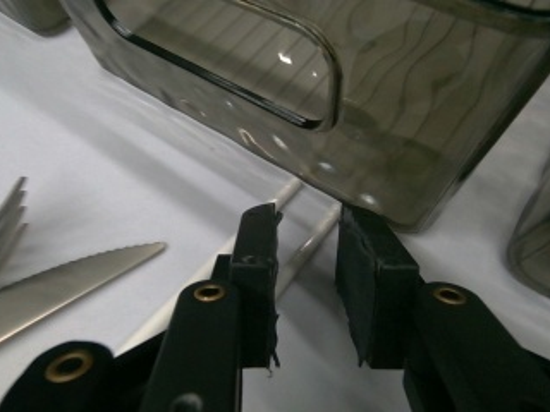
spatial distance the point at 494,93 to the point at 358,124 (mm) ... 30
more remote of the point at 358,124 and the point at 152,122 ... point at 152,122
the point at 432,198 z distance from camera (mm) ... 97
measured distance the point at 122,332 to the point at 432,198 (mm) ... 95
viewer distance to the point at 494,93 (mm) ... 64
distance from camera to the point at 122,332 (mm) ... 110
